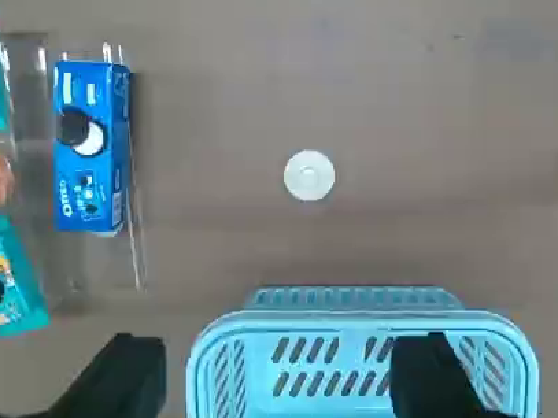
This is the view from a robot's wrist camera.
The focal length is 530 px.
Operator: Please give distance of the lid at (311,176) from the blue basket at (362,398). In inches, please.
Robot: 11.4 inches
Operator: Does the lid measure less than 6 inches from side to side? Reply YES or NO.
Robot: YES
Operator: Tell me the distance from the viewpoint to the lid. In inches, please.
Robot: 24.8 inches
